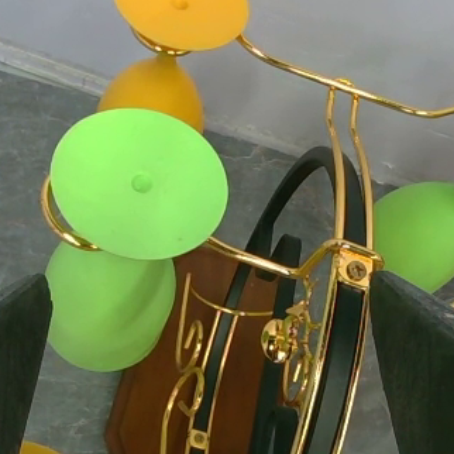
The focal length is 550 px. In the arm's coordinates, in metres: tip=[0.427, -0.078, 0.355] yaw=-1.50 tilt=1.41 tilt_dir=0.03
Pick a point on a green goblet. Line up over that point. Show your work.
Green goblet: at (425, 222)
Spot straight below the gripper: (119, 446)
Gap right in the picture: about 0.183 m
Gap up in the picture: about 0.122 m
Picture right, in the arm's axes = (cos(yaw), sin(yaw)) = (cos(-1.50), sin(-1.50)) = (0.071, -0.997)
Picture up, in the arm's axes = (-sin(yaw), cos(yaw)) = (0.997, 0.071)
Move = gap right * picture right + gap up * picture up = 0.183 * (0.071, -0.997) + 0.122 * (0.997, 0.071) = (0.135, -0.174) m
Goal = tip + move = (0.427, -0.078) + (0.135, -0.174) = (0.562, -0.252) m
Distance to move = sqrt(0.135^2 + (-0.174)^2) = 0.220 m
Lined up already (within 0.02 m)? 0.220 >= 0.02, so no
